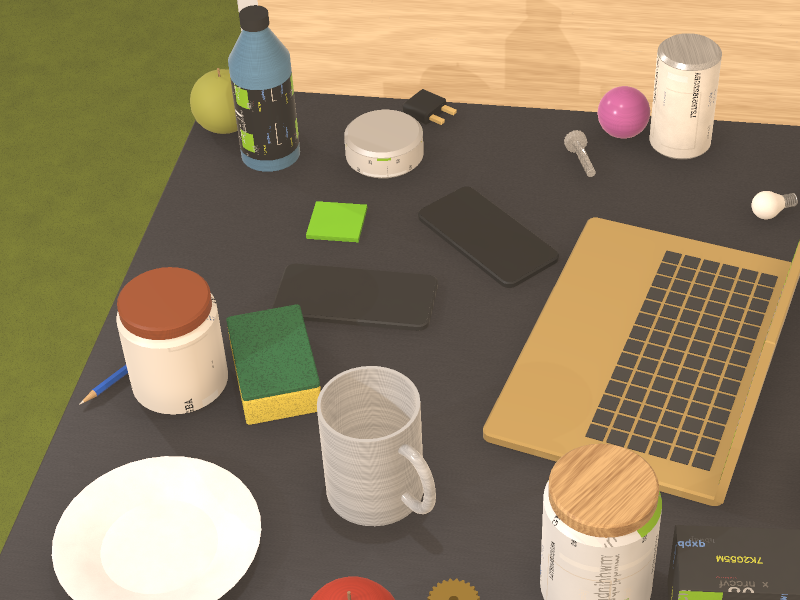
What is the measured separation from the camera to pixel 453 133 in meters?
1.671

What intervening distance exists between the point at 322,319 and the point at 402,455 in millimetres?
263

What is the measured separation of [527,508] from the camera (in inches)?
50.42

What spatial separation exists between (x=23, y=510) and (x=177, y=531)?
0.462 ft

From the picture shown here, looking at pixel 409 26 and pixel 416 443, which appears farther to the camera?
pixel 409 26

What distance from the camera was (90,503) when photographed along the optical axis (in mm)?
1286

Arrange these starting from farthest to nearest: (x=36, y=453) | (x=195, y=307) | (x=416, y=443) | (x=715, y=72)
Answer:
(x=36, y=453)
(x=715, y=72)
(x=195, y=307)
(x=416, y=443)

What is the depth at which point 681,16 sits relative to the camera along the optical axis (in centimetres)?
188.0

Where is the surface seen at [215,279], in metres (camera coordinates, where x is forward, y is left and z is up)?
(1.509, 0.185, 0.021)

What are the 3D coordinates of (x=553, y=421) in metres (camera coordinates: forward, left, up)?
(1.336, -0.136, -0.108)

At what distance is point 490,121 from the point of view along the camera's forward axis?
168.4 cm

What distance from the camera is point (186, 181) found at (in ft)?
5.338

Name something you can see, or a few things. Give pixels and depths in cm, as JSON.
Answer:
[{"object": "bottle", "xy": [263, 94], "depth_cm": 156.5}, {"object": "mug", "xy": [378, 464], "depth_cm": 122.0}]

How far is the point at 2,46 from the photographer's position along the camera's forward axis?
11.561 ft

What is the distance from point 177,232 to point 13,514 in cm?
109.9

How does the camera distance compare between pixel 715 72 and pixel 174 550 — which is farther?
pixel 715 72

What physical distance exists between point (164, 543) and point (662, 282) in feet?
1.774

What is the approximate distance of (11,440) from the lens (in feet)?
8.576
